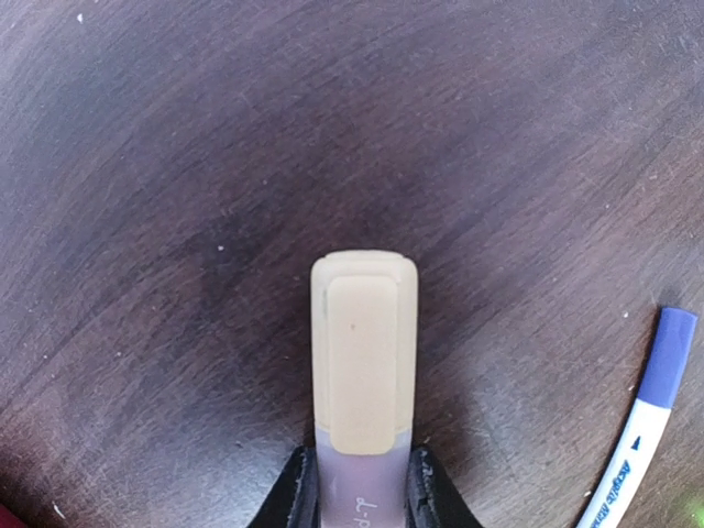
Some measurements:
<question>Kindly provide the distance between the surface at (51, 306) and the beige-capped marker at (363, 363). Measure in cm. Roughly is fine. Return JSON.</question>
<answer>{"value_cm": 10}</answer>
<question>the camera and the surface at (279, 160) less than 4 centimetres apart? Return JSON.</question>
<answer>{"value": false}</answer>
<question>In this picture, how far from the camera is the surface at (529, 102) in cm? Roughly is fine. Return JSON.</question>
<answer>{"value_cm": 9}</answer>
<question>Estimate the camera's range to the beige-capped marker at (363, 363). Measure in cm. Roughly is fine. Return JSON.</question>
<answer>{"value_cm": 8}</answer>
